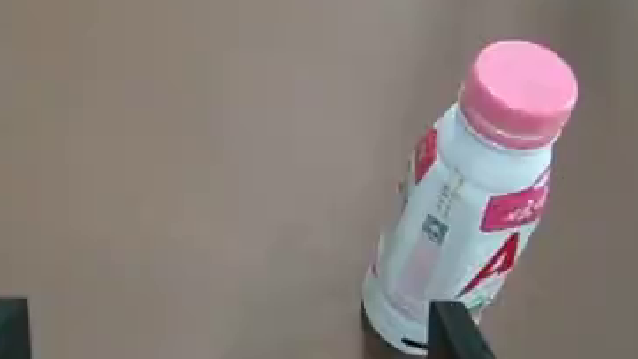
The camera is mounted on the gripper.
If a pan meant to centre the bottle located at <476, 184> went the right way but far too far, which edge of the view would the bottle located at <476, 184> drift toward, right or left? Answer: left
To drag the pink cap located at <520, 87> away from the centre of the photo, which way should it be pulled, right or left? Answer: right
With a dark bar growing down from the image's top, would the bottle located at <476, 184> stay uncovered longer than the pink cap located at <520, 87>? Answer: yes
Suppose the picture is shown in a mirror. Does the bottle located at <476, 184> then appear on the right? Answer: no
